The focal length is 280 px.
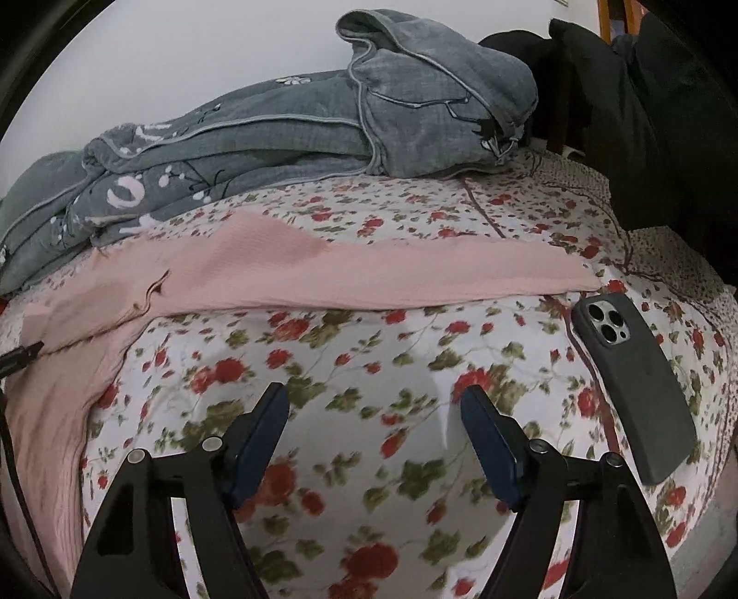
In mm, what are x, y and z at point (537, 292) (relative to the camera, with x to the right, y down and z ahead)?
(118, -15, 183)

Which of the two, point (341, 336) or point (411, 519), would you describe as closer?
point (411, 519)

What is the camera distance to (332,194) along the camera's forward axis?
1.206ft

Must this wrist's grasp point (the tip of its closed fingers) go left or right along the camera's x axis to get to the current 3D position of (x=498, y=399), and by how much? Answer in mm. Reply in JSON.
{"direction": "right", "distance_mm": 57}

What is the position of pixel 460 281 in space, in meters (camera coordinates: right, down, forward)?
(0.061, -0.023, 0.195)

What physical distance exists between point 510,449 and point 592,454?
8.3 centimetres

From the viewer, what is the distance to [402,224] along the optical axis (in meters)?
0.284

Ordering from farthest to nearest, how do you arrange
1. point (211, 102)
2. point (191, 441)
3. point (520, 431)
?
point (211, 102) > point (191, 441) > point (520, 431)

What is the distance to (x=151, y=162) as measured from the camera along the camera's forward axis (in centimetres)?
33.3

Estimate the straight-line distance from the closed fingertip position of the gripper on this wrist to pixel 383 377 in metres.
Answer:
0.010

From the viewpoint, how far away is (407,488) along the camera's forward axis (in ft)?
0.315

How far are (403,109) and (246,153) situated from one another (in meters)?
0.255

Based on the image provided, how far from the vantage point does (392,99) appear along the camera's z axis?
1.120ft

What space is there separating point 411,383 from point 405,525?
6.6 centimetres

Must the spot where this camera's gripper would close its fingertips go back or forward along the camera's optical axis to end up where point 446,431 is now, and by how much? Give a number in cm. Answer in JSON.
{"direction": "back", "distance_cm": 1.8}

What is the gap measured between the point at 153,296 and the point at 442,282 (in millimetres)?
244

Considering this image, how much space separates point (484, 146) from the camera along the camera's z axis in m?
0.346

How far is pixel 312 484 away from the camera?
0.097 metres

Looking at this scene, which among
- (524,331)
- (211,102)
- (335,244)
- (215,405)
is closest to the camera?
(215,405)

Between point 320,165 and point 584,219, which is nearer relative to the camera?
point 584,219

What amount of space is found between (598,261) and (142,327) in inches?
16.21

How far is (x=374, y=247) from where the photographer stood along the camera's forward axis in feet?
0.794

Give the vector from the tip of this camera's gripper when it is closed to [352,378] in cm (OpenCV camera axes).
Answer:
(-1.2, -0.4, 1.0)

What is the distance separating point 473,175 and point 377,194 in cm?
19.1

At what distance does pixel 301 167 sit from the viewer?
40.3cm

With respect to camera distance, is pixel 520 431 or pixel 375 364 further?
pixel 375 364

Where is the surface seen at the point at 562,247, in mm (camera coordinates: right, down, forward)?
(197, -69, 245)
